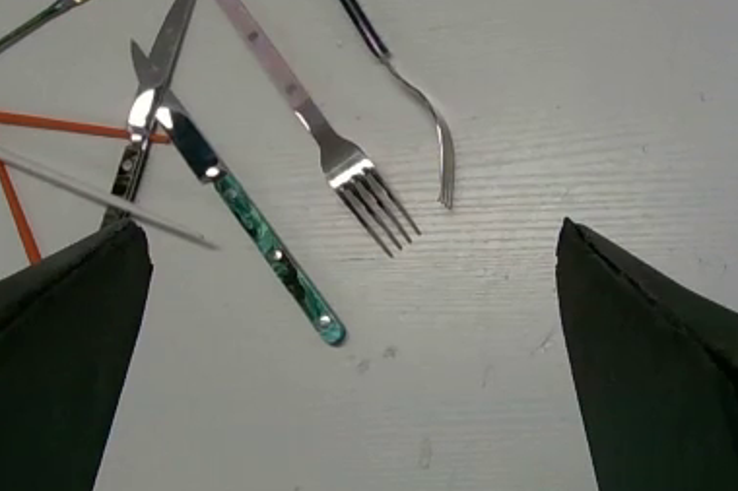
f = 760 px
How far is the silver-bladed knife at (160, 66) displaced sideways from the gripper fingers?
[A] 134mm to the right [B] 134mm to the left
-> B
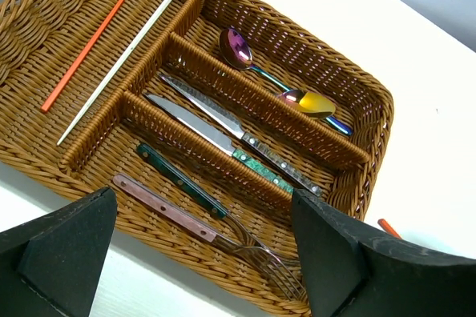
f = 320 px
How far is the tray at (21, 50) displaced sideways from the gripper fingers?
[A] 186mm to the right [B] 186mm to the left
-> B
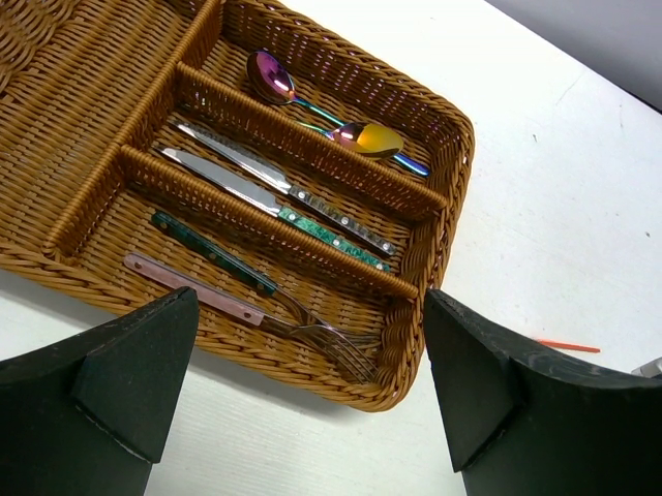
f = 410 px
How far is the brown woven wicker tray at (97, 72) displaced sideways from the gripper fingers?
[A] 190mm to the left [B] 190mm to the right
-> A
